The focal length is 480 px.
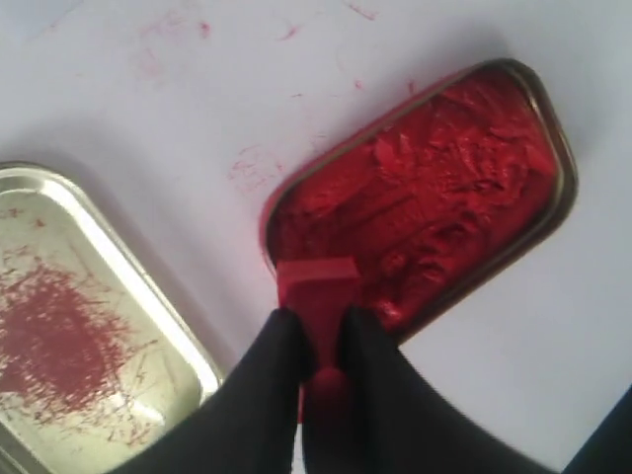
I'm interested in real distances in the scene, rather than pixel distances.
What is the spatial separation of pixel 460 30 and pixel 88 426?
0.22 metres

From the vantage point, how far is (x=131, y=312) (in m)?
0.19

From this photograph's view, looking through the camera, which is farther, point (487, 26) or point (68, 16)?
point (487, 26)

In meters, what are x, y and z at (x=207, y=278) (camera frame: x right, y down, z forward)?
(-0.043, 0.026, 0.195)

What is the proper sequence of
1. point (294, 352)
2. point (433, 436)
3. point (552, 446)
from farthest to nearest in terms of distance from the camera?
point (552, 446)
point (294, 352)
point (433, 436)

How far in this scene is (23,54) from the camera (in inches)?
6.68

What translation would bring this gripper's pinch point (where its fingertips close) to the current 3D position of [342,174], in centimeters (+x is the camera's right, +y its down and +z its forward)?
(0.9, -4.8, 6.9)

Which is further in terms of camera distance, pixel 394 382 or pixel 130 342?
pixel 130 342

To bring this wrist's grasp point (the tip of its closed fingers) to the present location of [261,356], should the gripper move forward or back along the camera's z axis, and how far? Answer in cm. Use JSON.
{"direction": "back", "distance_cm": 2.8}

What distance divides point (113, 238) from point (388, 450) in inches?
5.77

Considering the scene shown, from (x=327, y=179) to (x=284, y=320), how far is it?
8.9cm

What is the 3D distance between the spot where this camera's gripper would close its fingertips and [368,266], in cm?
8.9

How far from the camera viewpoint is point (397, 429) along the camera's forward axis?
0.228 ft

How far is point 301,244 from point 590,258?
6.00 inches

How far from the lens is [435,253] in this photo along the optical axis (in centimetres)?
21.3

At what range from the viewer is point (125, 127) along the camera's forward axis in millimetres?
181

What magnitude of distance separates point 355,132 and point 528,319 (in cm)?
12.8

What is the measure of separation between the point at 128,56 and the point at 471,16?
0.14 meters

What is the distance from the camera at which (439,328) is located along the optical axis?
0.747 feet

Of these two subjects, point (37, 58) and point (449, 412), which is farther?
point (37, 58)

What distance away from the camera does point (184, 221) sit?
190 millimetres

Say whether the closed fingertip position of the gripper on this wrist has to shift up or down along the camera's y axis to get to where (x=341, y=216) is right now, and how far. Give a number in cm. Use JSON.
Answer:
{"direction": "up", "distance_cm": 3.1}

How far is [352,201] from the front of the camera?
0.20 metres

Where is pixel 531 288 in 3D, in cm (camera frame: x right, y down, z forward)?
(10.6, 3.6, 23.8)

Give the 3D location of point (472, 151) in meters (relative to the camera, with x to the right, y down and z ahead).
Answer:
(0.069, -0.028, 0.213)

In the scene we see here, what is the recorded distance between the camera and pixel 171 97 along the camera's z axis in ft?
0.60

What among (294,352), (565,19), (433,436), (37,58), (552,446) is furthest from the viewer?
(552,446)
